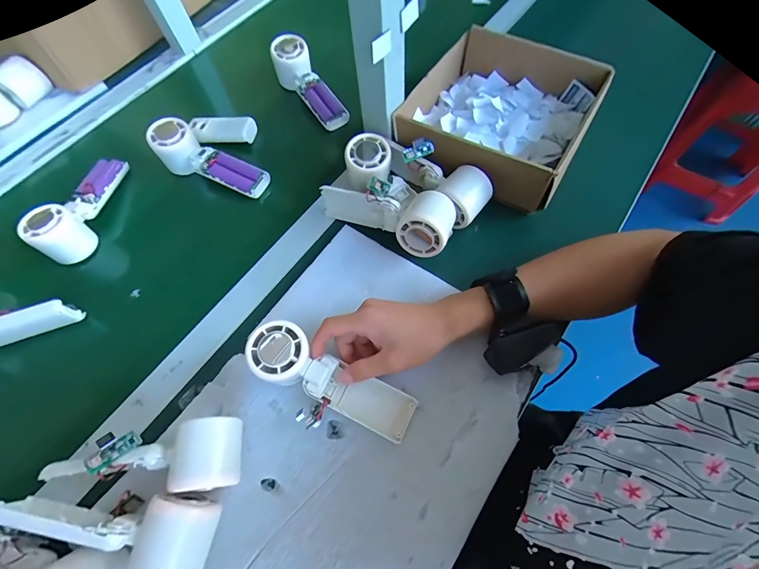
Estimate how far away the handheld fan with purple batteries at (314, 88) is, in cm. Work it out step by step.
Opposite edges: (276, 36), (334, 130)
Real size ≈ 17.1 cm
Size in the image = √((334 − 276)² + (130 − 36)²) = 110 px
Focal length ≈ 350 px
Distance from the camera = focal length × real size ÷ size in the image = 350 × 17.1 ÷ 110 = 54.4 cm
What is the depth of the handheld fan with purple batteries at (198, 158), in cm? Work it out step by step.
Opposite edges: (145, 135), (255, 135)
Real size ≈ 15.3 cm
Size in the image = 255 − 145 = 110 px
Distance from the camera = focal length × real size ÷ size in the image = 350 × 15.3 ÷ 110 = 48.7 cm
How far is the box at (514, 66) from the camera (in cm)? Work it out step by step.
Opposite edges: (418, 82), (571, 162)
Real size ≈ 22.8 cm
Size in the image = √((571 − 418)² + (162 − 82)²) = 173 px
Distance from the camera = focal length × real size ÷ size in the image = 350 × 22.8 ÷ 173 = 46.1 cm
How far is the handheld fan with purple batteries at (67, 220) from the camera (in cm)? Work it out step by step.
Opposite edges: (23, 241), (128, 164)
Real size ≈ 17.3 cm
Size in the image = √((128 − 23)² + (241 − 164)²) = 130 px
Distance from the camera = focal length × real size ÷ size in the image = 350 × 17.3 ÷ 130 = 46.6 cm
